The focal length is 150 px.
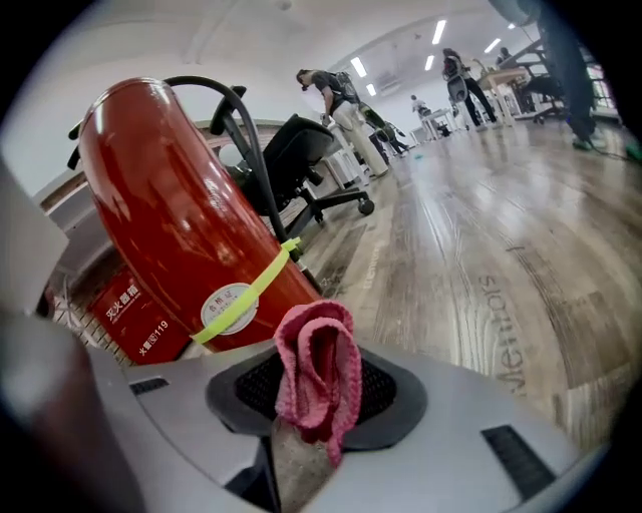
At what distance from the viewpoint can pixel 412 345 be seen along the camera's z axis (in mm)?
139

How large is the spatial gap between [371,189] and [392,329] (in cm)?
116.2

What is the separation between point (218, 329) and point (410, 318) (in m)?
0.21

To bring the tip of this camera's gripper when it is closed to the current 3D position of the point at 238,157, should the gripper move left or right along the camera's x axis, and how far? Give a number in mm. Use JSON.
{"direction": "left", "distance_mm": 449}

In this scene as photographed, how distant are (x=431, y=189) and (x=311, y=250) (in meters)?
0.53

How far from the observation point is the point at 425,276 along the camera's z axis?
20.3cm

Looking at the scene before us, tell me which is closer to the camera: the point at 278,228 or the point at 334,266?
the point at 278,228

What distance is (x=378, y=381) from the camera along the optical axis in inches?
2.55

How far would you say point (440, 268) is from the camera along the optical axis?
0.642 ft

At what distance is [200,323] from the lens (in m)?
0.11

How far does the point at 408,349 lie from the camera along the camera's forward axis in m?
0.14

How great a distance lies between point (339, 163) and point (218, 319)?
2.93 meters

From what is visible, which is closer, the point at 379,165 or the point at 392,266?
the point at 392,266

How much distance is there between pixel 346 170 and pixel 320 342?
119.56 inches

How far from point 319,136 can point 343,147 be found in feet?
3.56

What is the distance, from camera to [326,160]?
2.32 m

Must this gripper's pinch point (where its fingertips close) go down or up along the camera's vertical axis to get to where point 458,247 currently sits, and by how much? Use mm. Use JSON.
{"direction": "up", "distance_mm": 76}

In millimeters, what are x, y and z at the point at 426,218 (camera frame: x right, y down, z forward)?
(268, -107, 323)

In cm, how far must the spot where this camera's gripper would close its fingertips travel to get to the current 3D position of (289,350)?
2.4

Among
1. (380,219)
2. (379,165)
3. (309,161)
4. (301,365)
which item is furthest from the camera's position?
(379,165)

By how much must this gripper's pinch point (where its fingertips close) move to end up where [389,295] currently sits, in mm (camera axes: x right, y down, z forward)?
(116, -2, 113)

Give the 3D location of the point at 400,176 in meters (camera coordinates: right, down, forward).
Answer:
(0.578, -0.602, 0.913)

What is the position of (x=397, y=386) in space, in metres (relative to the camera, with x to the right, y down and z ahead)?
(0.035, 0.056, 0.052)

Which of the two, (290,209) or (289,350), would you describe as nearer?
(289,350)

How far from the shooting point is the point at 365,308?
0.746 feet

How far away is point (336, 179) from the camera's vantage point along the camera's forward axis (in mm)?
2453

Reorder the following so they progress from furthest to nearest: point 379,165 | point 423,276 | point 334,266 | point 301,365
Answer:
point 379,165, point 334,266, point 423,276, point 301,365
